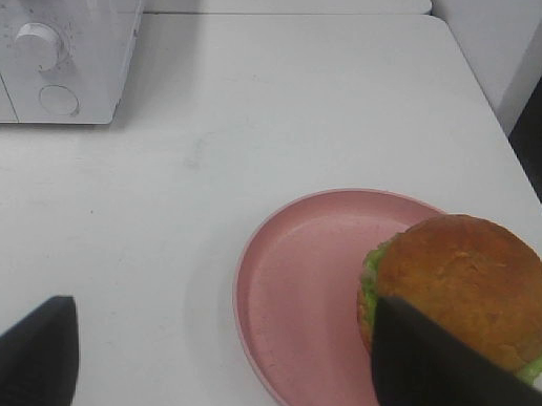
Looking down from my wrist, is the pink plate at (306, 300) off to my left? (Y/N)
N.
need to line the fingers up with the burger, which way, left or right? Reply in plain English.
Right for the burger.
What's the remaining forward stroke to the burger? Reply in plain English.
It's 0.164 m.
